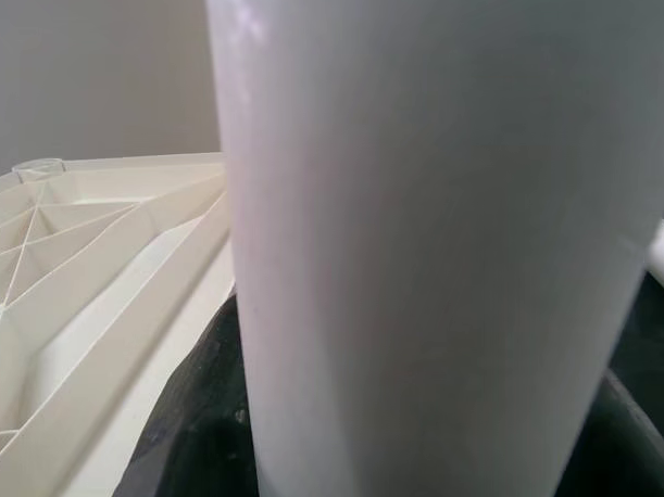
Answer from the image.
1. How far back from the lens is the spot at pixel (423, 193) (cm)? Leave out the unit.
4.7
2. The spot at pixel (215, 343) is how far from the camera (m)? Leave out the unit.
0.066
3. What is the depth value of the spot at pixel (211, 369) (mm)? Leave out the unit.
63
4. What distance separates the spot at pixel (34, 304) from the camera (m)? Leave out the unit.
0.219
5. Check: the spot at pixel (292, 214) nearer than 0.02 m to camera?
no
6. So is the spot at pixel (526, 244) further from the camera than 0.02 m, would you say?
yes
